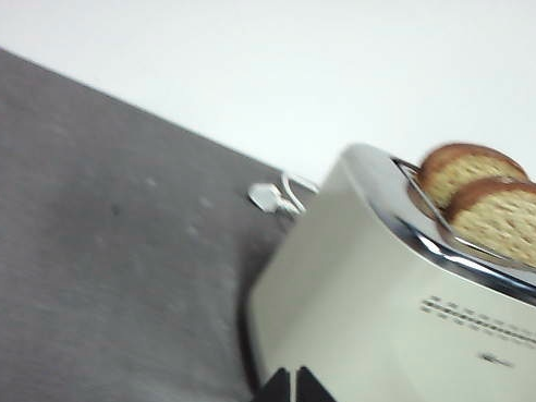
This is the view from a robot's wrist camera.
From the jaws, the bread at pixel (453, 166) is off to the right as seen in the photo.
to line up with the gripper, the toaster at pixel (441, 340) should go in the frame to the left.
Vertical direction in the photo, the bread at pixel (453, 166) to the toaster at pixel (441, 340): down.
